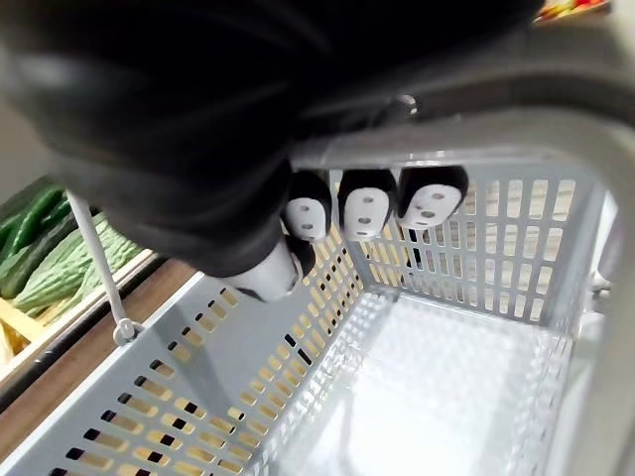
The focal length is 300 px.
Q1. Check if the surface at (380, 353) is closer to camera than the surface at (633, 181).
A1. no

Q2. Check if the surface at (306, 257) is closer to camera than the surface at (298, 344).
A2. yes

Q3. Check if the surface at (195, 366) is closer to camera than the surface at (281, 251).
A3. no

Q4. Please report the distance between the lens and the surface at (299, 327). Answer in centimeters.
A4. 31.5 centimetres

